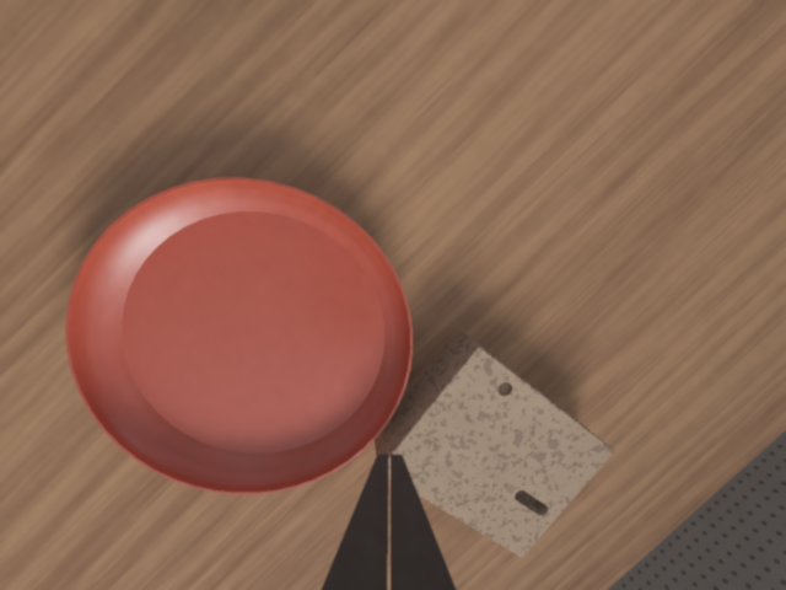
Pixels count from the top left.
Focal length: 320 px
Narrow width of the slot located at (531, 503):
0.7cm
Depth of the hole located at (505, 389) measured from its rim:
0.3cm
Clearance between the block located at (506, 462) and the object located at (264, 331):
0.7cm
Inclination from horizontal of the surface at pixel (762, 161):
0 degrees
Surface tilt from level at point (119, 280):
39 degrees
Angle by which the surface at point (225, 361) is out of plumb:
90 degrees
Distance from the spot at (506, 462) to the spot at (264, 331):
14.5cm
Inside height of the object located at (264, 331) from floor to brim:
1.5cm
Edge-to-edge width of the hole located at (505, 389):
0.8cm
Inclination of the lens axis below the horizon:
78 degrees
